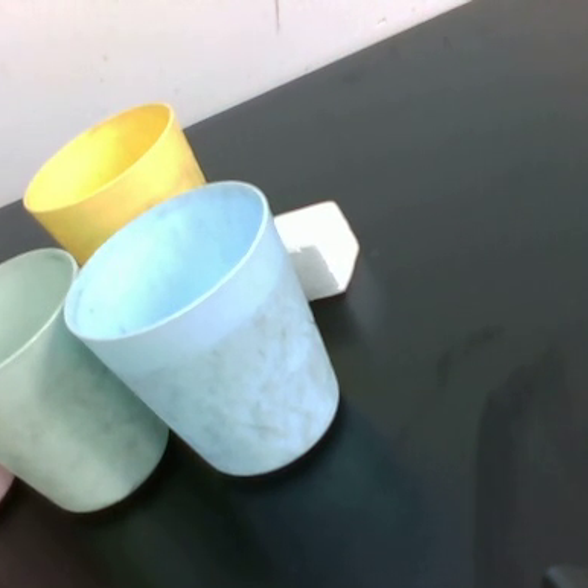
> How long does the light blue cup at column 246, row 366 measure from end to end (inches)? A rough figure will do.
4 in
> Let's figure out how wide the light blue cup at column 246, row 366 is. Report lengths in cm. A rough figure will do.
6 cm
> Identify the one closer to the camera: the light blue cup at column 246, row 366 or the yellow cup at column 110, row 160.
the light blue cup
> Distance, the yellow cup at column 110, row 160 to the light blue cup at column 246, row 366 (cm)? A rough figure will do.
21 cm
